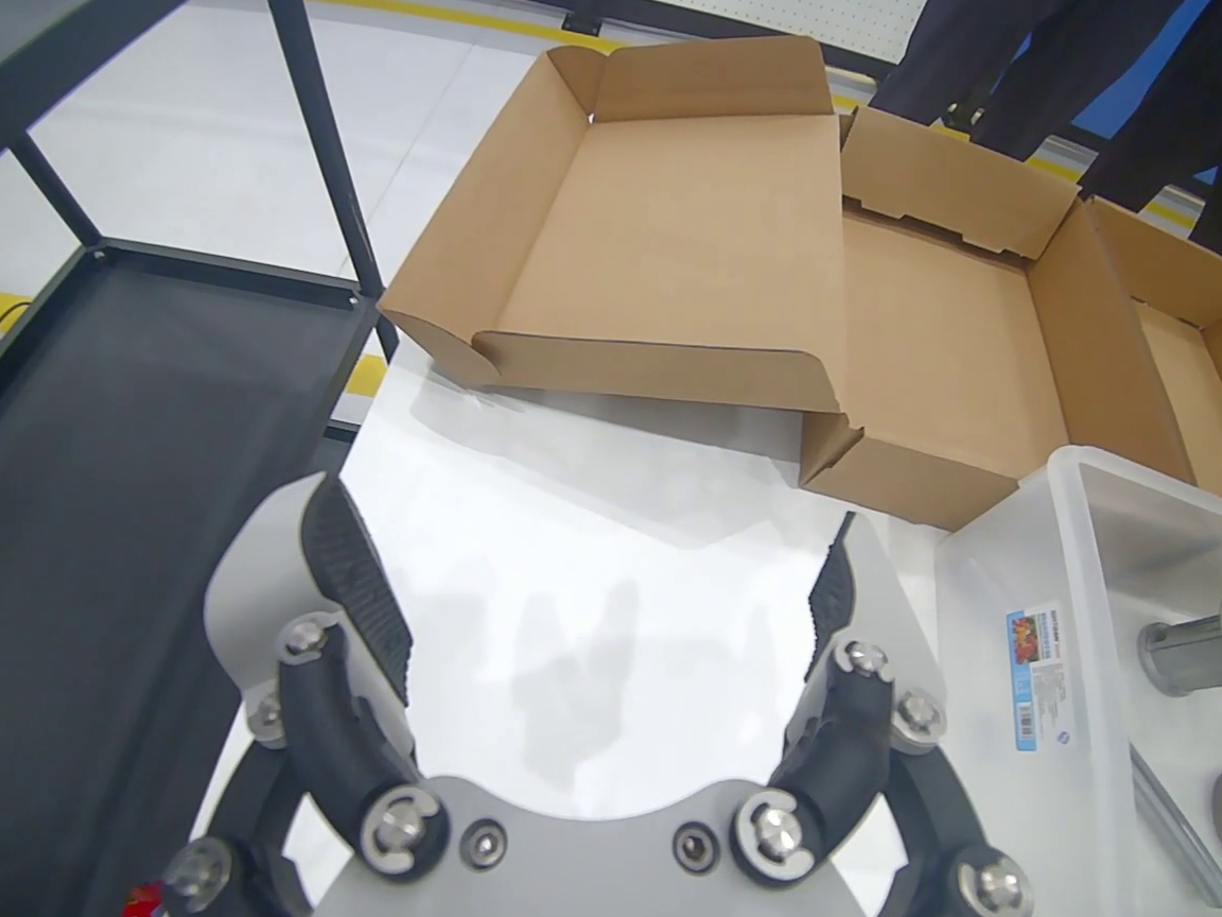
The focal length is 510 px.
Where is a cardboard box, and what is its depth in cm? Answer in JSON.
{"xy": [642, 227], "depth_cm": 34.6}
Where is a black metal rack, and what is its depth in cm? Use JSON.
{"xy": [67, 519], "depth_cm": 42.9}
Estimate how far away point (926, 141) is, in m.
0.369
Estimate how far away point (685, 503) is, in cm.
29.5
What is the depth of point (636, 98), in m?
0.398
